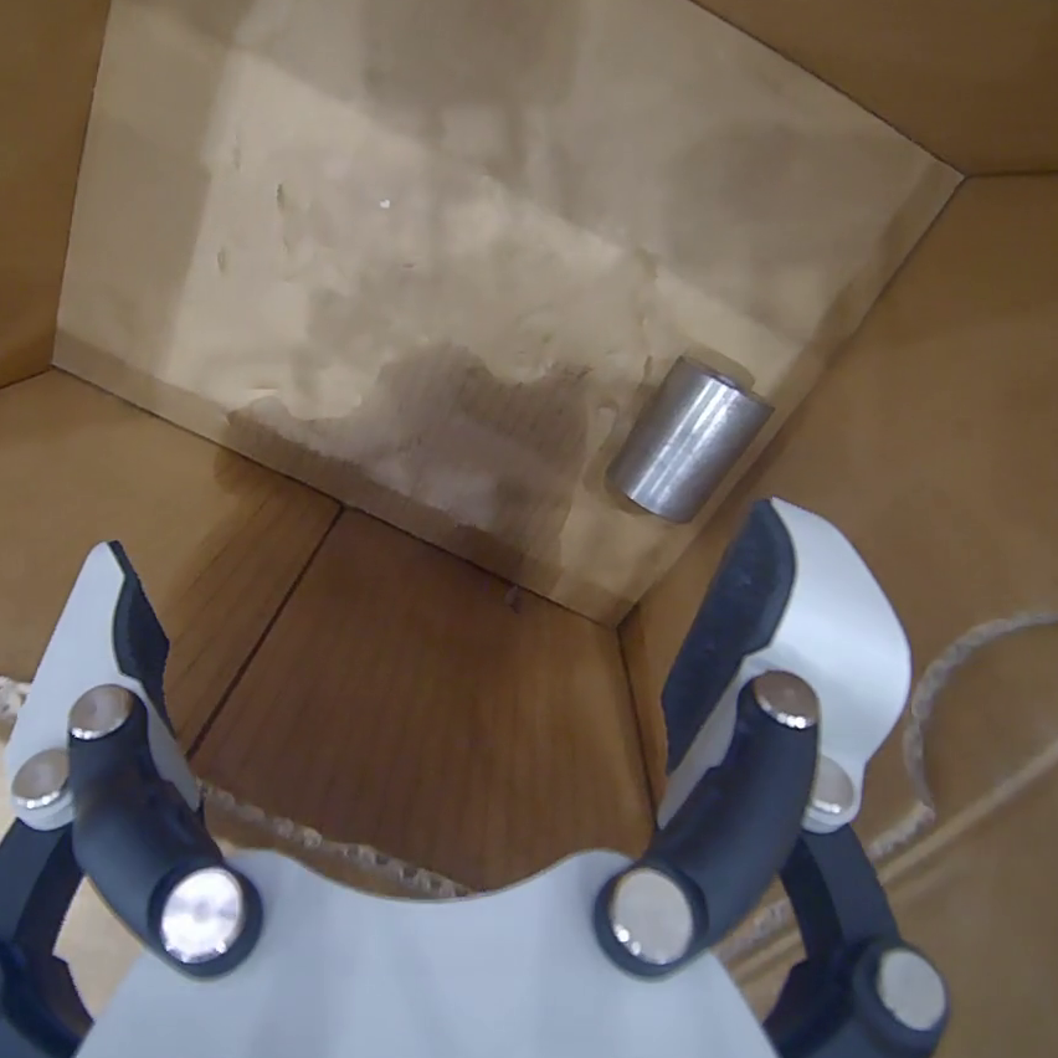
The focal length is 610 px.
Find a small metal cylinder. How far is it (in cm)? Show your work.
Pixel: (689, 437)
Edges: (637, 509), (735, 372)
Apparent span = sqrt((735 - 637)^2 + (509 - 372)^2) = 168 px
Real span: about 6.3 cm
Distance = focal length * real span / apparent span = 610 * 6.3 / 168 = 22.9 cm
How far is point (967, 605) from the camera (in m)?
0.13
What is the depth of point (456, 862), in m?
0.17
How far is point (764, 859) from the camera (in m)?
0.07
